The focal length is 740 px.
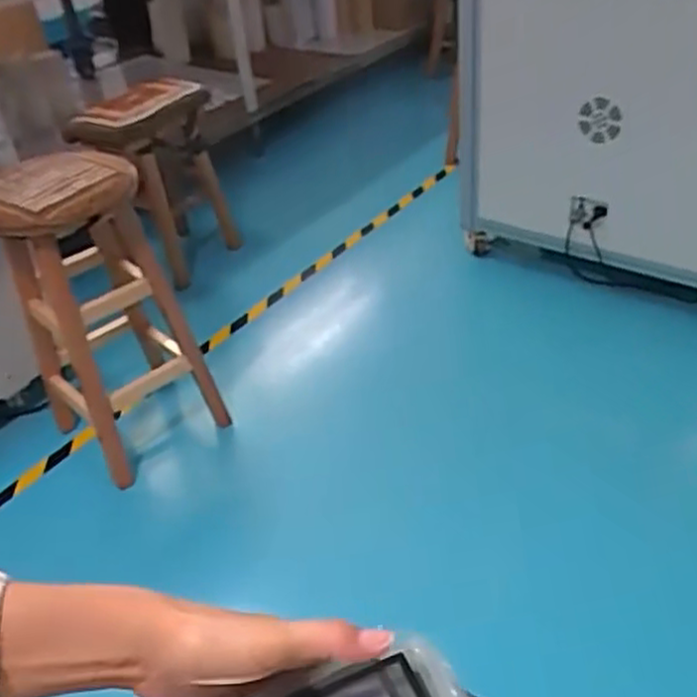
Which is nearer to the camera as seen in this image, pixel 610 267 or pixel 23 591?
pixel 23 591

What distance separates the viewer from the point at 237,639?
336 millimetres

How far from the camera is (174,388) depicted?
1850 millimetres

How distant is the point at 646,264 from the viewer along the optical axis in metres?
1.94

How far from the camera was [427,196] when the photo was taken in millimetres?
2553

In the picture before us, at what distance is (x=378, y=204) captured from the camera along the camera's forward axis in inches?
100.84

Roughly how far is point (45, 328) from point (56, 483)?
0.42 metres

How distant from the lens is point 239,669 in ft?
1.10

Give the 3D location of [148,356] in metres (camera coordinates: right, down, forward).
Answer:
(-0.476, 0.022, 1.798)

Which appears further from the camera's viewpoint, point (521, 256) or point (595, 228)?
point (521, 256)

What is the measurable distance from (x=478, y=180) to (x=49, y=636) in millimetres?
2194

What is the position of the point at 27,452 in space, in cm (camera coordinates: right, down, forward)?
(-78.1, 25.6, 183.1)

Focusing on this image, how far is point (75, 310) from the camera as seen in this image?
1502 millimetres

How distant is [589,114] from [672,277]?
46.7 centimetres

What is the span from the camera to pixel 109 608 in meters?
0.34

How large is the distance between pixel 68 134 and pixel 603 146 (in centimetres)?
158.8

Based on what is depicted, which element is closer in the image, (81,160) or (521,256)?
(81,160)

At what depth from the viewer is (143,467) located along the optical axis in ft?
6.28

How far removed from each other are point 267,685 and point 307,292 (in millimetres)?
1909

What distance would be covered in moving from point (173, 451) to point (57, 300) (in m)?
0.56

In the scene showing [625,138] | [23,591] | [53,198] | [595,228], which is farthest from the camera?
[595,228]

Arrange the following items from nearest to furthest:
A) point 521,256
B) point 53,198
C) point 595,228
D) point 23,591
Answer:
point 23,591, point 53,198, point 595,228, point 521,256

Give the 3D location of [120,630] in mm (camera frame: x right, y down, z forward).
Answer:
(-105, 129, 336)
